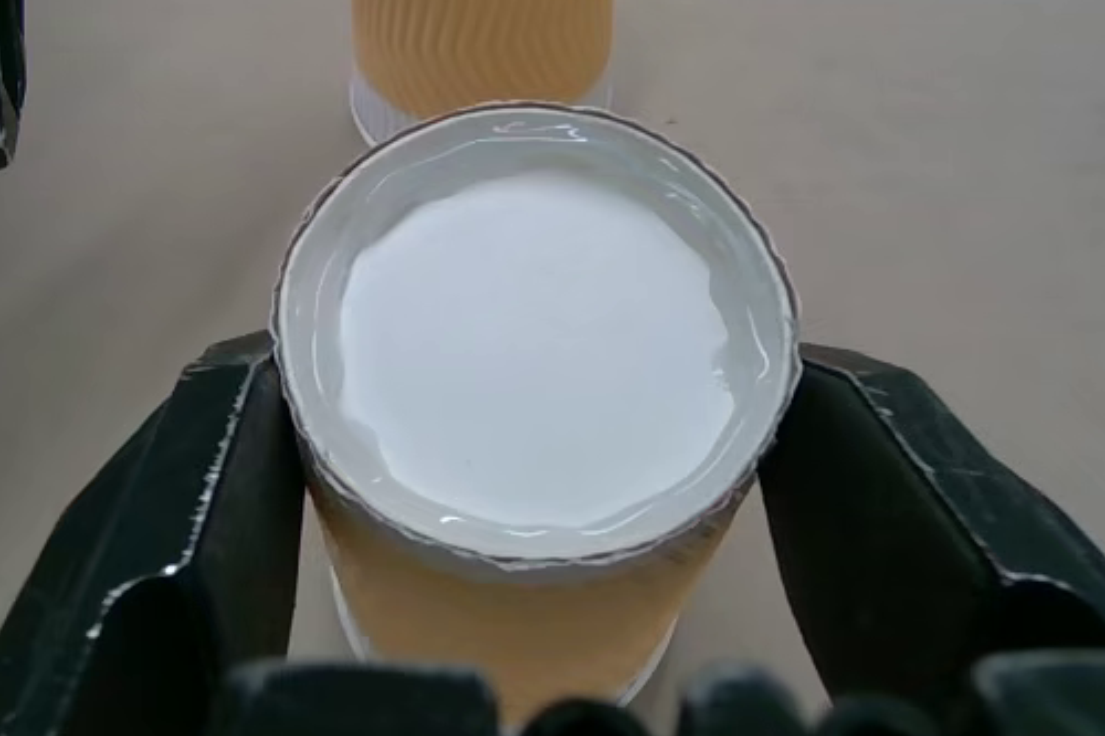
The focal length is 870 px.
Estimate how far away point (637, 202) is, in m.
0.099
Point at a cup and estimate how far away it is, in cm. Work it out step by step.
Pixel: (535, 319)
Edges: (278, 280), (736, 505)
Size in pixels = sqrt((736 - 278)^2 + (505 - 280)^2) = 510 px
True size ≈ 5.1 cm
Depth = focal length * true size / size in pixels = 870 * 5.1 / 510 = 8.7 cm
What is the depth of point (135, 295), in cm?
20.3
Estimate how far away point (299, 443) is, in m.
0.090
